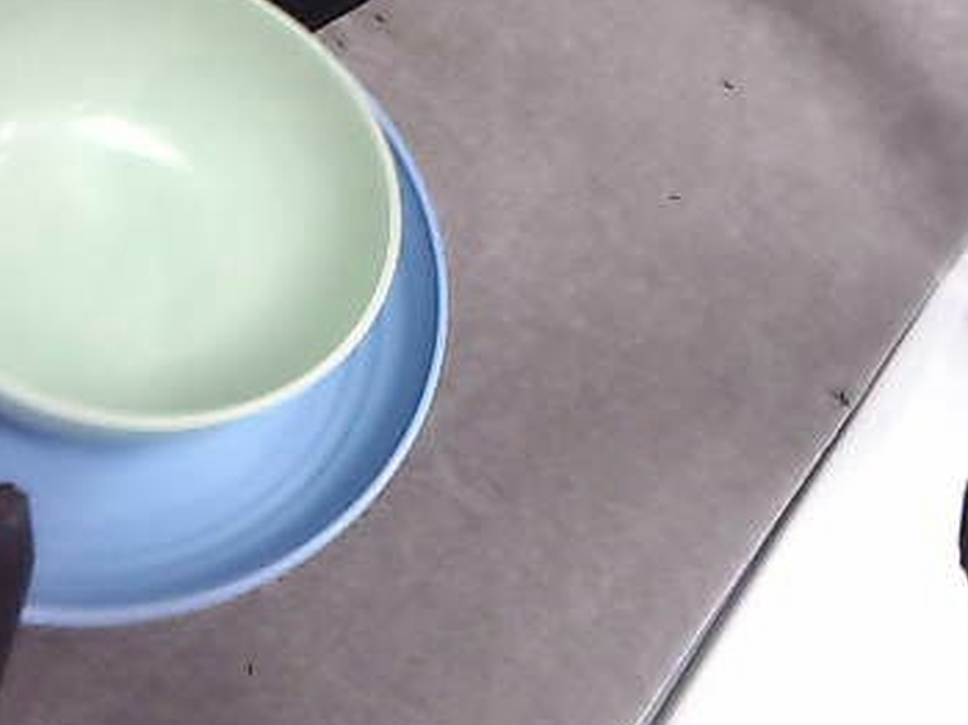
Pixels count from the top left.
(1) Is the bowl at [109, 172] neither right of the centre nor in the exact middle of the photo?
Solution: yes
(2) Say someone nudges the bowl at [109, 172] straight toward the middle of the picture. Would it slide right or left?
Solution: right
